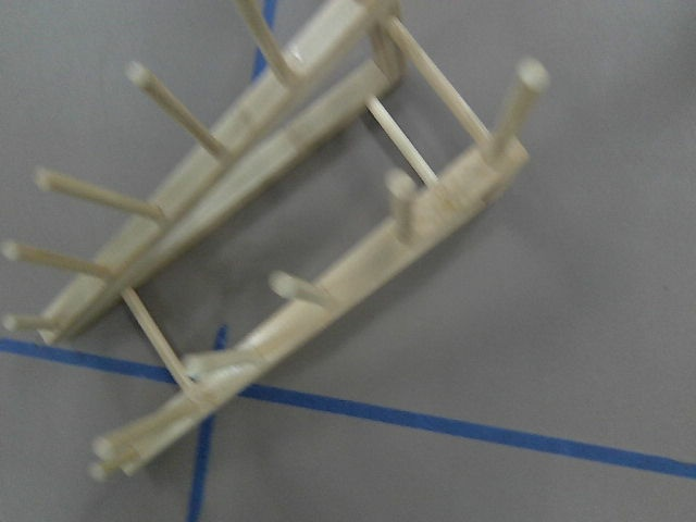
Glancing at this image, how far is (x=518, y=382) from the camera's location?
0.322 meters

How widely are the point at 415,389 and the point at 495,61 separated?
0.759 ft

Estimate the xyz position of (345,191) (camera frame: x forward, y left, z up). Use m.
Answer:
(0.351, 0.002, 0.050)

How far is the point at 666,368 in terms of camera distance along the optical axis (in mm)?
312

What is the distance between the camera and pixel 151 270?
1.157 feet

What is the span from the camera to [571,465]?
1.024ft

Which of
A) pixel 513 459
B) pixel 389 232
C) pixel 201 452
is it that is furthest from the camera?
pixel 201 452

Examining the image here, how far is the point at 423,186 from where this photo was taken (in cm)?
34.5

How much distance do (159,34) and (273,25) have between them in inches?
3.52

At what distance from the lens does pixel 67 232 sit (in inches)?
14.78

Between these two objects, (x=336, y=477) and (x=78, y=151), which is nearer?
(x=336, y=477)

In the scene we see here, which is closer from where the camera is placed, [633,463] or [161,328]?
[633,463]

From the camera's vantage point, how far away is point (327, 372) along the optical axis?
13.24 inches

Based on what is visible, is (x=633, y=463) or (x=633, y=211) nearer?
(x=633, y=463)

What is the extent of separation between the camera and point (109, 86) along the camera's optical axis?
0.385m

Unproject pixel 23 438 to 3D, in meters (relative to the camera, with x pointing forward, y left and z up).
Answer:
(0.361, 0.233, -0.125)

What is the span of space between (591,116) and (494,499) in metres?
0.257

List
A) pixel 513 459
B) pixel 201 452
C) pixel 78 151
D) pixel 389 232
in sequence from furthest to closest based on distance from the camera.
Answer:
pixel 78 151 → pixel 201 452 → pixel 513 459 → pixel 389 232

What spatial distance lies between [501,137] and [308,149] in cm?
14.0

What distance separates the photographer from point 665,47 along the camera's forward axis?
33.9 centimetres

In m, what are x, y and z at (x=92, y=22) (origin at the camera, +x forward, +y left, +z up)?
(0.393, 0.199, 0.189)

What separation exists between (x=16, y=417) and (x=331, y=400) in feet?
0.758

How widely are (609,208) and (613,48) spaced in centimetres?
11.2
